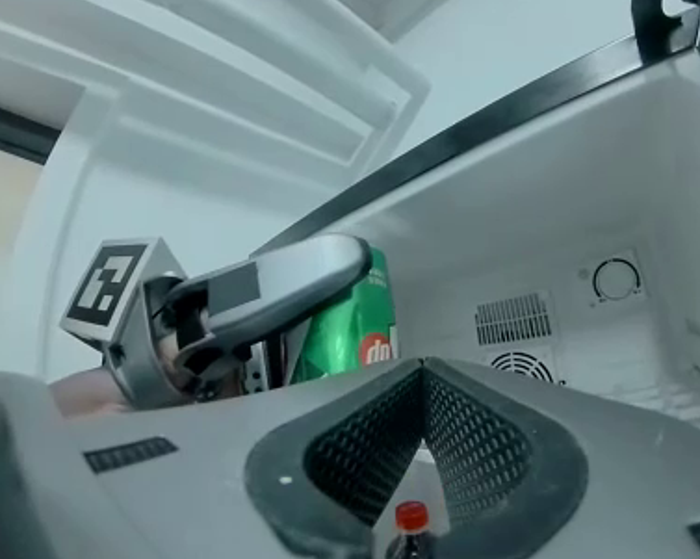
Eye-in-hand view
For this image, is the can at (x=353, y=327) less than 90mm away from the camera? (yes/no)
No.
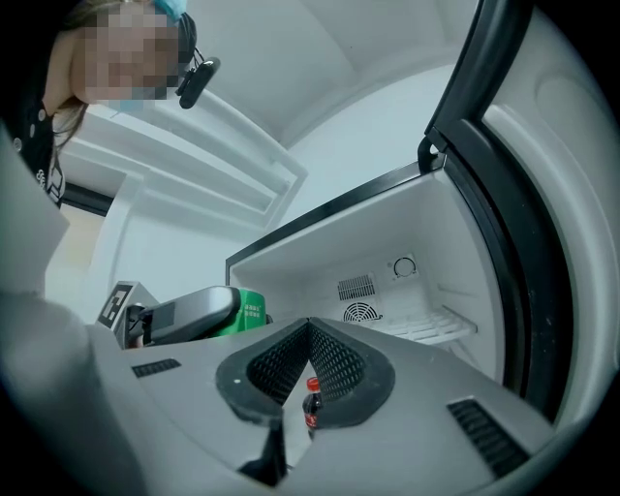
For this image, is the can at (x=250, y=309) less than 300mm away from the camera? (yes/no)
Yes.
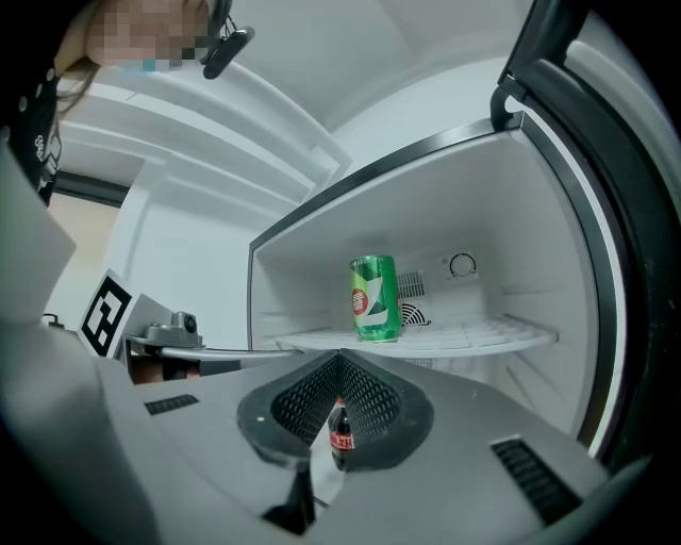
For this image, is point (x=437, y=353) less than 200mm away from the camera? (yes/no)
Yes.
